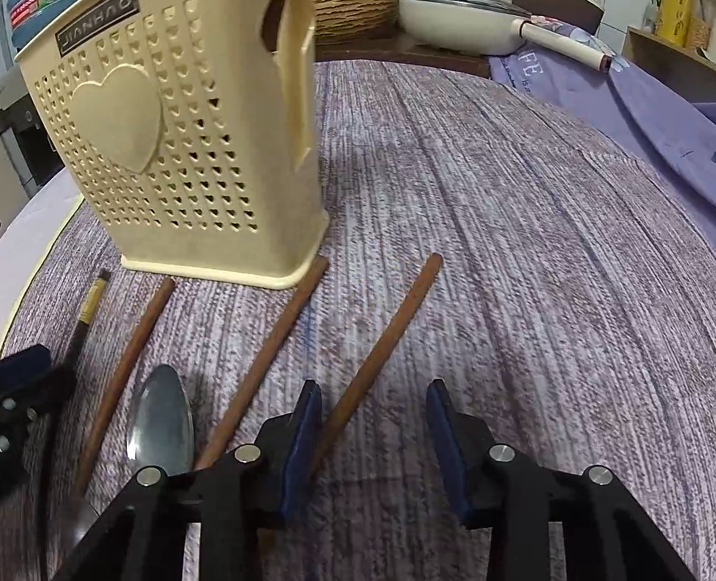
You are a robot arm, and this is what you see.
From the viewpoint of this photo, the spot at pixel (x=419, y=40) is 22 inches away.
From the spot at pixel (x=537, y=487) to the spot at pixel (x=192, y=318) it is 6 inches.
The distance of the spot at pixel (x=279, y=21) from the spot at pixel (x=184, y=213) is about 4 inches.
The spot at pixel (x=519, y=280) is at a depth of 6 inches.
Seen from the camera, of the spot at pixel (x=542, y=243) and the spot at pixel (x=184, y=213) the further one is the spot at pixel (x=542, y=243).
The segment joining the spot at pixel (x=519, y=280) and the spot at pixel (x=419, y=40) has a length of 26 inches.
